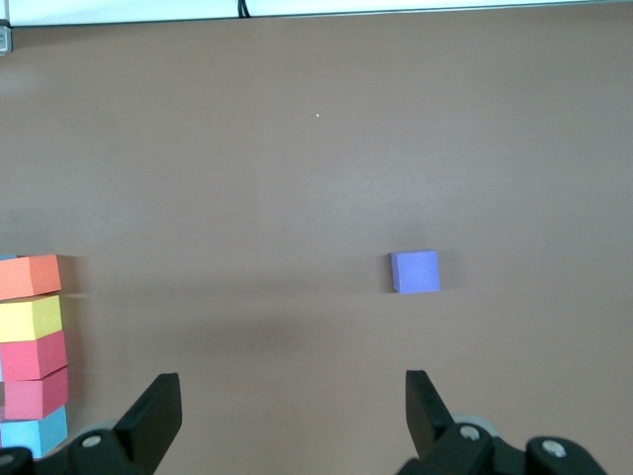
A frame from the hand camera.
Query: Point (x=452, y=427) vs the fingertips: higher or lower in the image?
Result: lower
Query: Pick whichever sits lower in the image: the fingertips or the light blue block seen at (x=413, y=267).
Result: the fingertips
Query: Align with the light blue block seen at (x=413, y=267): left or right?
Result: right
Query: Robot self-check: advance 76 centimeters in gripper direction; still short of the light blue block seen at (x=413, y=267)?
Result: no
